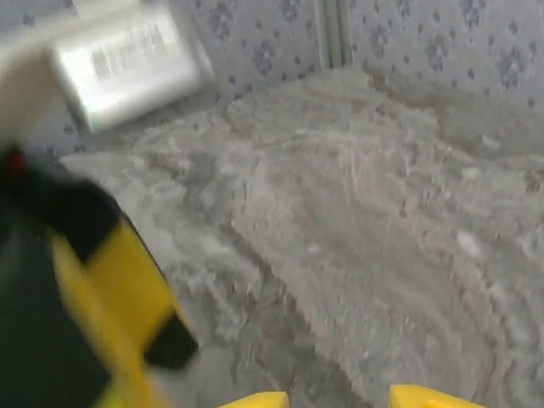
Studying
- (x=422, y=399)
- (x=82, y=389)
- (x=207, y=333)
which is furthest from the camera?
(x=207, y=333)

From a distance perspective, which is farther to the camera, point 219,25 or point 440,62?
point 219,25

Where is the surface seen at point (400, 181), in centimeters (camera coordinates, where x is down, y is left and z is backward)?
(-2.0, -11.6, -47.2)

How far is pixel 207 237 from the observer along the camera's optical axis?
44.2 cm

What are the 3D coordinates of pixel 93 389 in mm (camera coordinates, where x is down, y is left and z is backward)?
(37, 35, -111)

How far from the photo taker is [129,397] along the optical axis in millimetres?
114

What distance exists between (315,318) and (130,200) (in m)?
0.254

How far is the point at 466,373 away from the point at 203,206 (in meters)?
0.283

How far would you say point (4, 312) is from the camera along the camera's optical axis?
0.107 meters

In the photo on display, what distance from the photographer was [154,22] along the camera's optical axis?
0.156m

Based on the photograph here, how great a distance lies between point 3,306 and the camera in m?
0.107

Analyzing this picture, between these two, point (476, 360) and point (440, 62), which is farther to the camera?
point (440, 62)

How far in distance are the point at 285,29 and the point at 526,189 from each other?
0.489 metres

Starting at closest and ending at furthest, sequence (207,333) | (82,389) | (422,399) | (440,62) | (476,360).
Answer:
1. (422,399)
2. (82,389)
3. (476,360)
4. (207,333)
5. (440,62)

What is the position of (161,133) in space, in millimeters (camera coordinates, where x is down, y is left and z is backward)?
(-85, 132, -666)

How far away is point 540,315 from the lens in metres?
0.305

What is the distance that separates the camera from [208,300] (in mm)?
371

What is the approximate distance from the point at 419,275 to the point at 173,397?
0.174m

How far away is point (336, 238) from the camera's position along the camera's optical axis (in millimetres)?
411

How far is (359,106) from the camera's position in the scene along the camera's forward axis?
652mm

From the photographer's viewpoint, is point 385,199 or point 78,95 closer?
point 78,95

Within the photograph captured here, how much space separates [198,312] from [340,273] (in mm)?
101

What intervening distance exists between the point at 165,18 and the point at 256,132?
46.8 cm
